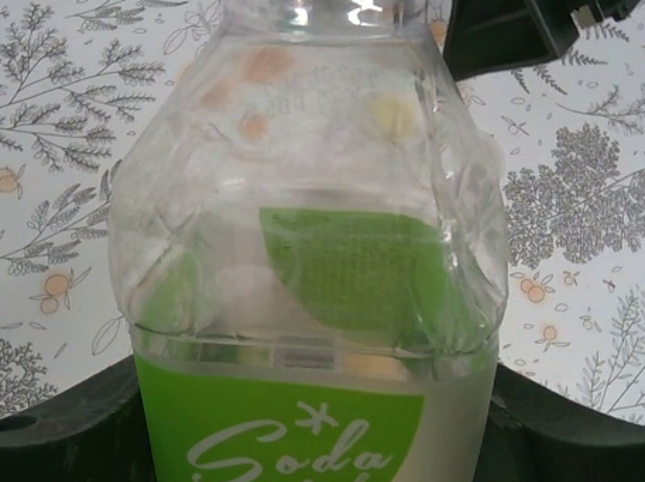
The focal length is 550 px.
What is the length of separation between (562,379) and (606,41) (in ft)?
0.777

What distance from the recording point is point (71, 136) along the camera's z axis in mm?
297

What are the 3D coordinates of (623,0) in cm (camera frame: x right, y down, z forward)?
(12.0, -9.6, 22.3)

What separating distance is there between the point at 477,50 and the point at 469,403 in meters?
0.233

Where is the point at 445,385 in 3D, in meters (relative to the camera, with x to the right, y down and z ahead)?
(0.017, 0.021, 0.079)

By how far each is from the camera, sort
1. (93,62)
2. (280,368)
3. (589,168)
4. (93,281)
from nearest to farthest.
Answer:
1. (280,368)
2. (93,281)
3. (93,62)
4. (589,168)

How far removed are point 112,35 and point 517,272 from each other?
27.5 centimetres

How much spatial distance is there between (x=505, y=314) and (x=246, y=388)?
0.276 metres

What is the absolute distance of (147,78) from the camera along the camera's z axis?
31.4 centimetres

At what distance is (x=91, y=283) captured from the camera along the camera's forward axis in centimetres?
28.1

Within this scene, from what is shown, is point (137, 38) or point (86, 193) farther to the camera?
point (137, 38)

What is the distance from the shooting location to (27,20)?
307 mm

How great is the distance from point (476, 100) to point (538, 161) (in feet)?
0.181

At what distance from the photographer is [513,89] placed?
14.31 inches

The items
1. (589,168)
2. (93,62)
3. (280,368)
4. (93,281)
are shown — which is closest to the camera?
(280,368)

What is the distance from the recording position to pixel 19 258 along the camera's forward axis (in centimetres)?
27.7

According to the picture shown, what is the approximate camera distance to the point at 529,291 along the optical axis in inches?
13.09

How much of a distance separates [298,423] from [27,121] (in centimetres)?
28.1

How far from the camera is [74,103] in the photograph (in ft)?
0.989

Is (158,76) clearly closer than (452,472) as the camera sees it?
No

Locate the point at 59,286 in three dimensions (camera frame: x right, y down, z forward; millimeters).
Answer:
(-134, 23, 278)

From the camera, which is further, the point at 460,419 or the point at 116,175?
the point at 116,175

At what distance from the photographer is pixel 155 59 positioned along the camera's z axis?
1.041 ft
